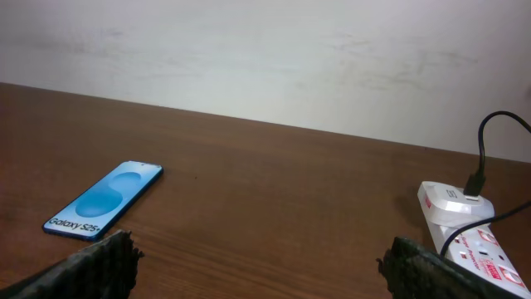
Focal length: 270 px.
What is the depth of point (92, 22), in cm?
64.9
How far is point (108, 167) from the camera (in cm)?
44.4
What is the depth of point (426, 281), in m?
0.074
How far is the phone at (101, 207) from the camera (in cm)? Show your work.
Physical size ≈ 15.4 cm
Edges: (64, 236), (156, 165)
Size in the image = √((156 - 64)² + (236 - 165)²) = 116 px
Distance from the camera = focal length · physical size / size in the image = 270 · 15.4 / 116 = 35.8 cm
